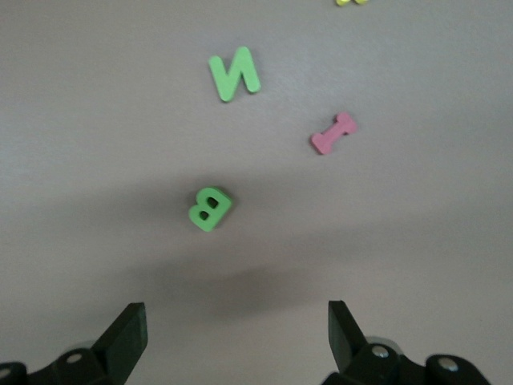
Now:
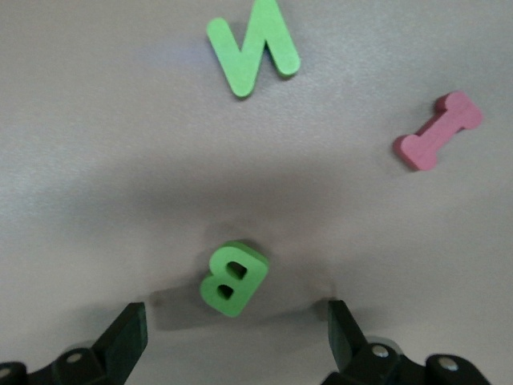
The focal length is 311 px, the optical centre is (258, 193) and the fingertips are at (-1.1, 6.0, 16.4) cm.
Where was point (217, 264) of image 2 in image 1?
[200, 198]
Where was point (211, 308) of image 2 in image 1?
[194, 225]
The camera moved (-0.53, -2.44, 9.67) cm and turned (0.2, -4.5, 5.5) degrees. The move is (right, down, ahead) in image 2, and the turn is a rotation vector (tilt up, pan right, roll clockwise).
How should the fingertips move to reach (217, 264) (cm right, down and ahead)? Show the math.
In image 1: (200, 198)
Lens distortion: small
With the camera's turn undone = (200, 198) rotated by (-0.2, 4.5, -5.5) degrees = (226, 203)
Parallax in y = 203 - 264 = -61 px
Pixels from centre = 203 - 193 = 10 px
Depth = (focal length * move down - pixels from centre * move ahead) / parallax = (311 * (-2.44) - 10 * 9.67) / (-61) = (-758.84 - 96.7) / (-61) = -855.54 / (-61) = 14.0 cm
Right of the camera = (x - centre x) * depth / focal length = (217 - 258) * 14.0 / 311 = -1.8 cm
Down from the camera = (y - centre y) * depth / focal length = (264 - 193) * 14.0 / 311 = 3.2 cm
Offset = (right, down, depth) - fingertips = (-1.8, 3.2, 14.0) - (-1.1, 6.0, 16.4) = (-0.7, -2.8, -2.4) cm
Between the fingers? no
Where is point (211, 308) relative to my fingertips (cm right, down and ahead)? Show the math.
In image 1: (194, 225)
Lens distortion: small
With the camera's turn undone = (194, 225) rotated by (-0.2, 4.5, -5.5) degrees = (222, 230)
Parallax in y = 230 - 308 = -78 px
Pixels from centre = 230 - 193 = 37 px
Depth = (focal length * move down - pixels from centre * move ahead) / parallax = (311 * (-2.44) - 37 * 9.67) / (-78) = (-758.84 - 357.79) / (-78) = -1116.63 / (-78) = 14.3 cm
Right of the camera = (x - centre x) * depth / focal length = (211 - 258) * 14.3 / 311 = -2.2 cm
Down from the camera = (y - centre y) * depth / focal length = (308 - 193) * 14.3 / 311 = 5.3 cm
Offset = (right, down, depth) - fingertips = (-2.2, 5.3, 14.3) - (-1.1, 6.0, 16.4) = (-1.1, -0.7, -2.1) cm
Between the fingers? yes
